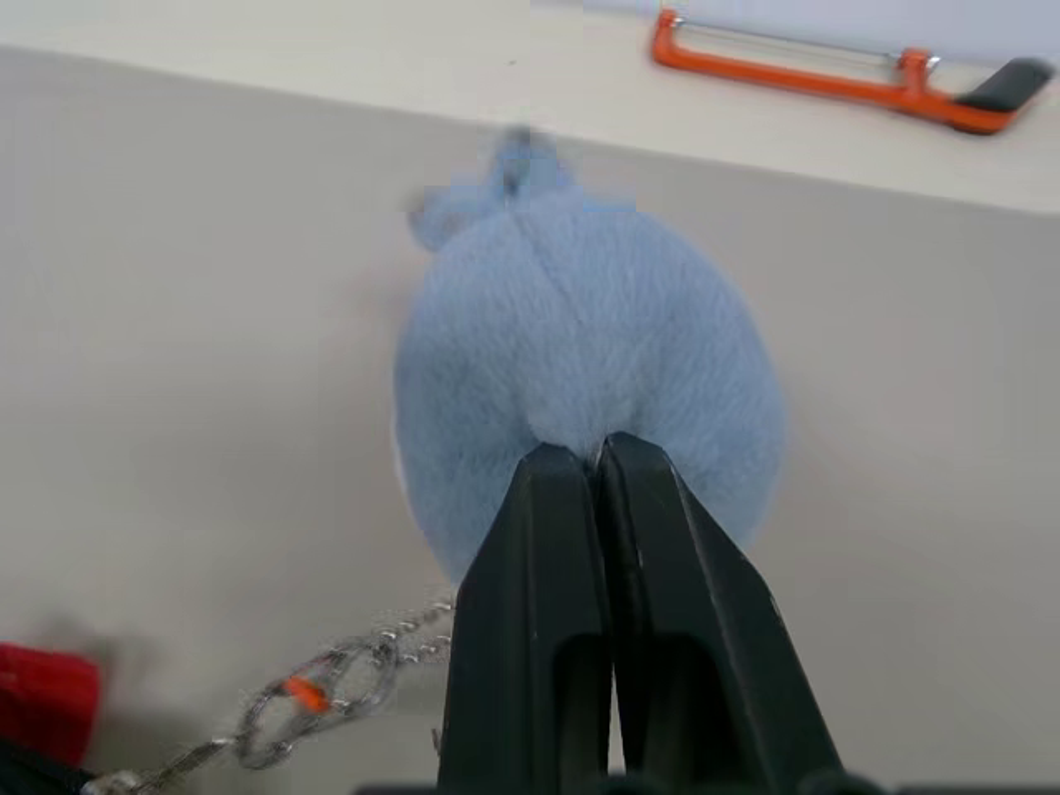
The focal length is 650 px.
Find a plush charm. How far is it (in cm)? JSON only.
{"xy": [572, 323], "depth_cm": 10.0}
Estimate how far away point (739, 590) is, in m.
0.066
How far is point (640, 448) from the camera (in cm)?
8.5
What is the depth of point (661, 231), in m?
0.113
